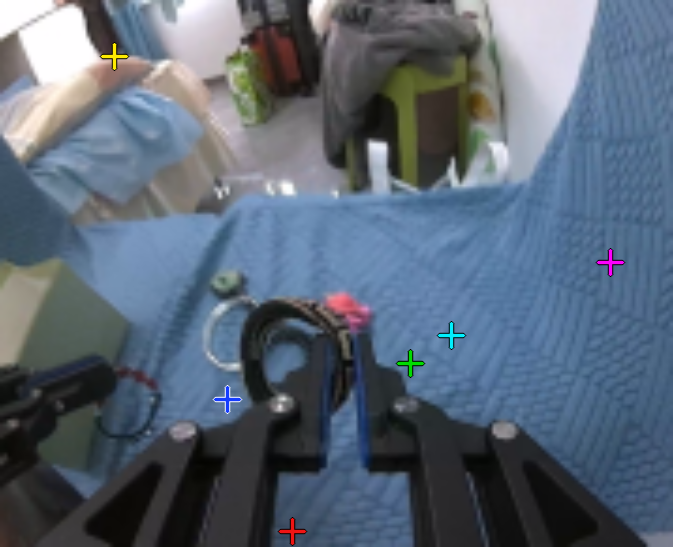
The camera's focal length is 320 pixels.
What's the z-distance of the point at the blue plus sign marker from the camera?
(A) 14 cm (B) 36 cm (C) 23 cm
C
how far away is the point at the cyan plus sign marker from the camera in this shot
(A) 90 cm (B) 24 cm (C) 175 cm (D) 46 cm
B
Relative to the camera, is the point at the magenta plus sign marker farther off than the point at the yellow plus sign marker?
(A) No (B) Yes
A
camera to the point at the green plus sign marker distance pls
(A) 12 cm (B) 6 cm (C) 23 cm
C
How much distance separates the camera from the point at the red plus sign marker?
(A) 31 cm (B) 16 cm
B
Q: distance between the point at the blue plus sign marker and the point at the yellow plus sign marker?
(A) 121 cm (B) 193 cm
B
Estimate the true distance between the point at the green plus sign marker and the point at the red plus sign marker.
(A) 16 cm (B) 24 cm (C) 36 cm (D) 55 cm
A
